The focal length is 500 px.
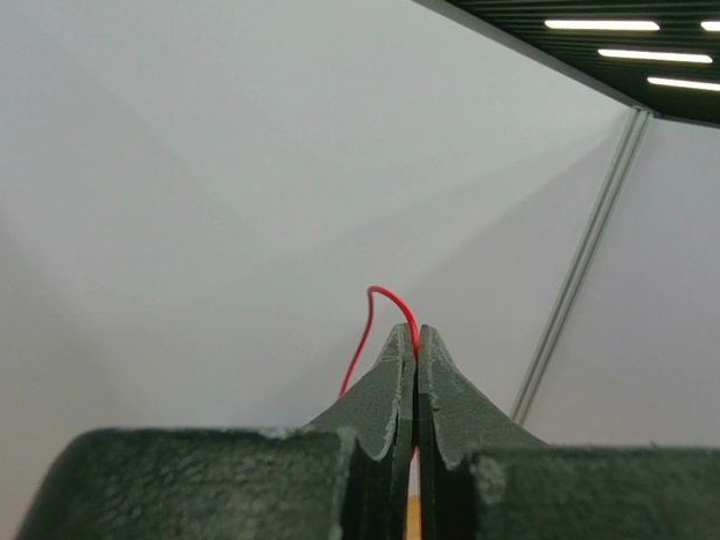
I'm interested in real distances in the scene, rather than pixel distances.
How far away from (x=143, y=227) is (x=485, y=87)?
0.548 metres

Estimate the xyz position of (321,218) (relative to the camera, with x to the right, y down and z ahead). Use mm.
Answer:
(-55, -77, 760)

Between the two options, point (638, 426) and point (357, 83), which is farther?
point (638, 426)

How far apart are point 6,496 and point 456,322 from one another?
734 millimetres

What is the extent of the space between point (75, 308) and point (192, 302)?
0.444 ft

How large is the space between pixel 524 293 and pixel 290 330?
50.6cm

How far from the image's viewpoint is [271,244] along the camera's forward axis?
74.1 centimetres

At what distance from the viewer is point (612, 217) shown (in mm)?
999

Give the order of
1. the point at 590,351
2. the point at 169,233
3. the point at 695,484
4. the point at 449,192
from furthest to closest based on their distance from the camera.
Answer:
1. the point at 590,351
2. the point at 449,192
3. the point at 169,233
4. the point at 695,484

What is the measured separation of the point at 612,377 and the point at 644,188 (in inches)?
15.40

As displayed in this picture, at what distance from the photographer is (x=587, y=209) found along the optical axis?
101.1cm

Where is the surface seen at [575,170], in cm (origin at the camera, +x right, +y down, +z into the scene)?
(43.0, -20.0, 95.1)

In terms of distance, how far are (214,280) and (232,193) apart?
127 mm

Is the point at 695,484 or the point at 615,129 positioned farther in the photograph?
the point at 615,129

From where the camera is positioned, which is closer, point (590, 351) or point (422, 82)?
point (422, 82)

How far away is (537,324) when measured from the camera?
1083mm

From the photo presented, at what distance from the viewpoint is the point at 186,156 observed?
2.131 feet

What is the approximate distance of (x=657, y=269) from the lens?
35.51 inches

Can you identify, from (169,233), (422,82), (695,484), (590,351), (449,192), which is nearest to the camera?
(695,484)

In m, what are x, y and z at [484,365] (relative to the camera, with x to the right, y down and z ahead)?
(0.270, 0.206, 1.054)

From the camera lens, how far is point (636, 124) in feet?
3.146

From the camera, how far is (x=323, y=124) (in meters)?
0.706

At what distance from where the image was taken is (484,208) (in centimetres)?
88.7
